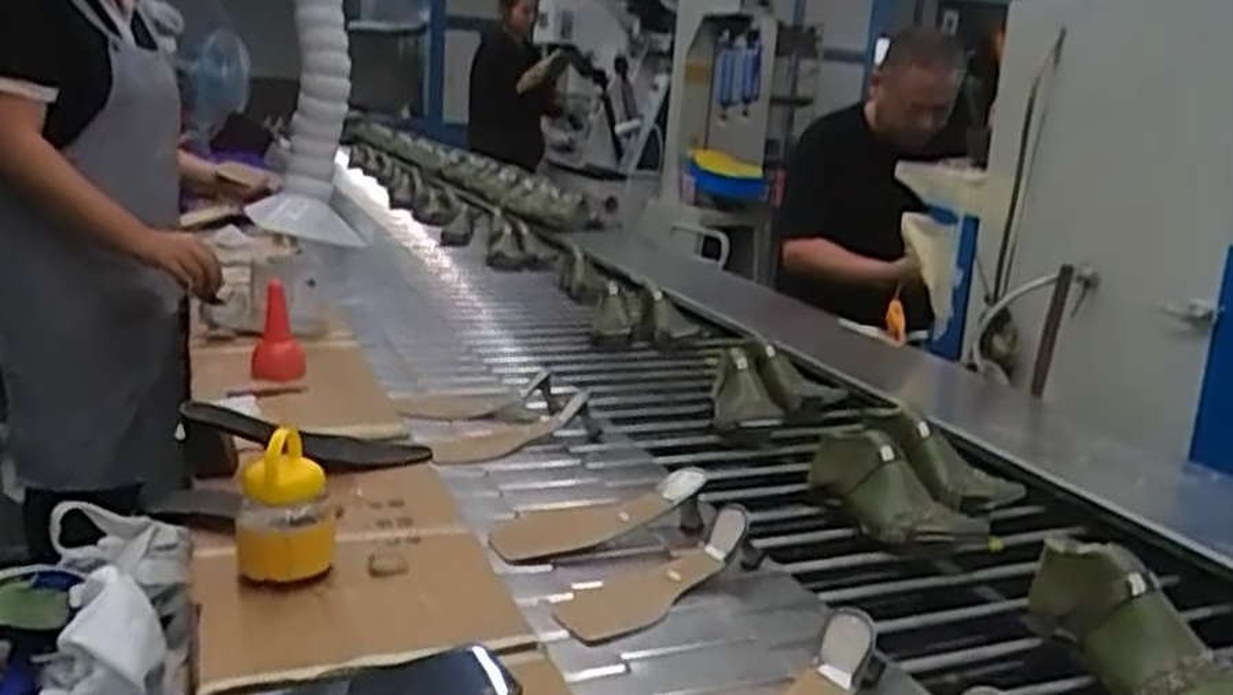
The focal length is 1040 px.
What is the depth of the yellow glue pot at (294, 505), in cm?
88.8
